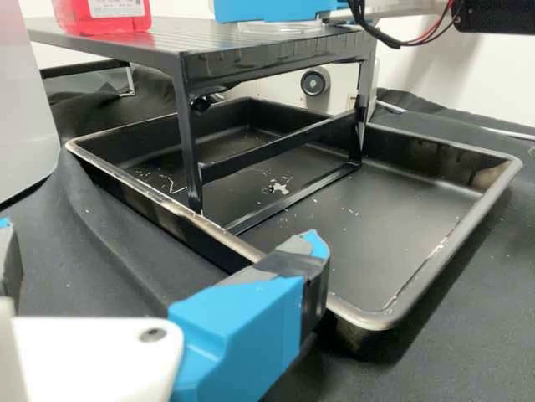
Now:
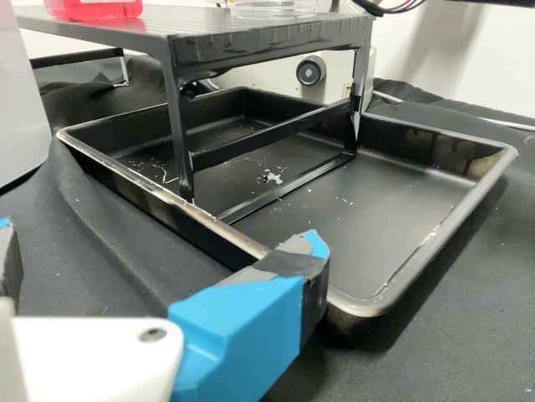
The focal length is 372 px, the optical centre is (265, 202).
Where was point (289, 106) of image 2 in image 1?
[295, 117]
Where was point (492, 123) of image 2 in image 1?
[496, 133]
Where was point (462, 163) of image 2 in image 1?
[467, 174]
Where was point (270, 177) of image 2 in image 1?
[276, 188]
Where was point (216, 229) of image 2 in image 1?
[225, 240]
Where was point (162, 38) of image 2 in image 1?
[174, 54]
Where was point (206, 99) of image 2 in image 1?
[213, 110]
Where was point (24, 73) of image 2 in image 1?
[34, 84]
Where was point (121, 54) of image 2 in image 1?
[127, 65]
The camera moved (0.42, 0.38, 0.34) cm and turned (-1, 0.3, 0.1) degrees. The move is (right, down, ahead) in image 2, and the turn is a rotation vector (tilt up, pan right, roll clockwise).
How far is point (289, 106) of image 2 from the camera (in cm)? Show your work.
Match in image 1: (295, 117)
Lens distortion: small
Without the rotation = (295, 117) rotated by (1, -0.3, -0.1) degrees = (293, 110)
Disparity in x = 293 - 289 = 4 px, too small to triangulate
Depth: about 51.9 cm
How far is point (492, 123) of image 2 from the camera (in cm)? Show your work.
Match in image 1: (496, 133)
Lens distortion: small
Without the rotation = (496, 133) rotated by (1, -0.3, -0.1) degrees = (494, 126)
Disparity in y = 126 - 123 = 3 px, too small to triangulate
Depth: about 52.2 cm
